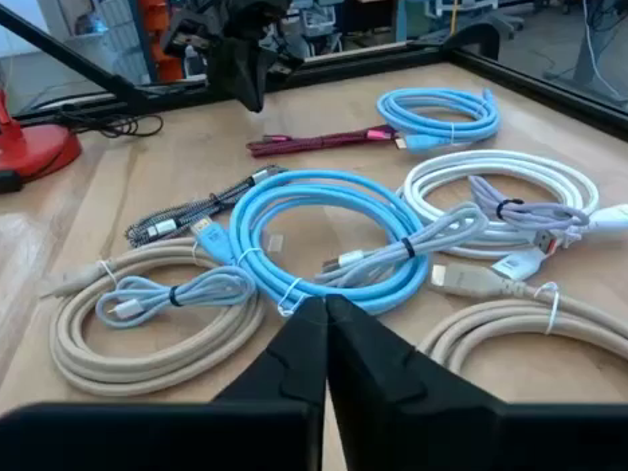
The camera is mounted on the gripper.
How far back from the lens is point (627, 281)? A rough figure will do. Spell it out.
Two hundred eighty-two millimetres
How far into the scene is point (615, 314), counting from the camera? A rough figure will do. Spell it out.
Two hundred sixty-one millimetres
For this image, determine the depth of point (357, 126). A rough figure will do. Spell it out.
Five hundred thirty-one millimetres
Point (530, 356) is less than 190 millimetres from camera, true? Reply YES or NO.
NO
